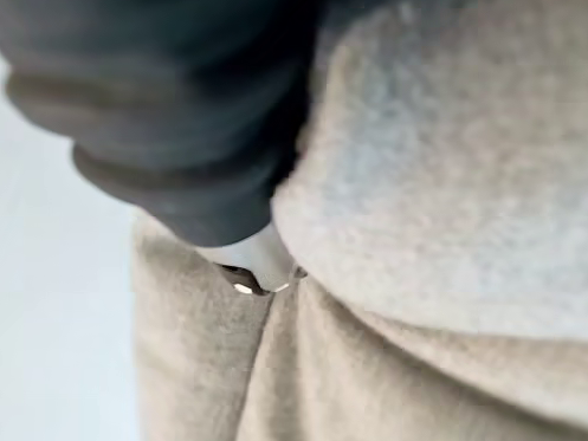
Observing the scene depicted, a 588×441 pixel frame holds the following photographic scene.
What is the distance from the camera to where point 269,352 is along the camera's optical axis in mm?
109

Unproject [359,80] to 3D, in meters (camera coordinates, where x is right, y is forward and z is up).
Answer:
(0.011, 0.060, 0.023)

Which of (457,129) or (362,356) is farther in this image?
(362,356)

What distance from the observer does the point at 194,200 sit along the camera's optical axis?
0.078m

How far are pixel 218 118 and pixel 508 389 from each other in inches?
3.03

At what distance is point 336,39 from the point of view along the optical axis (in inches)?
2.35

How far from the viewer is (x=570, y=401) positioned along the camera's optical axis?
6.9 cm

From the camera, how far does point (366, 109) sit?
2.45 inches

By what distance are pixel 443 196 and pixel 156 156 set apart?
52 mm

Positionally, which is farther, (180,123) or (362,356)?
(362,356)

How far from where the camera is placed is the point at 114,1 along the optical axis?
63 millimetres

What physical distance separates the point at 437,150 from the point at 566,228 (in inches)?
1.56

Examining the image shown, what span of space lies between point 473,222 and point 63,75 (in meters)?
0.069

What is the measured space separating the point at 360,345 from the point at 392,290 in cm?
1.9

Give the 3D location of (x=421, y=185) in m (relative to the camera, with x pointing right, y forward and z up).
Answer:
(0.023, 0.065, 0.006)

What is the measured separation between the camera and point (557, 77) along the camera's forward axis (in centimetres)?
7.1

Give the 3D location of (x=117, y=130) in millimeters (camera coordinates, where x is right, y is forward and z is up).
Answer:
(-30, 65, 15)

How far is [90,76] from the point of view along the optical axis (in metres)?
0.056

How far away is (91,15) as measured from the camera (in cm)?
6.5
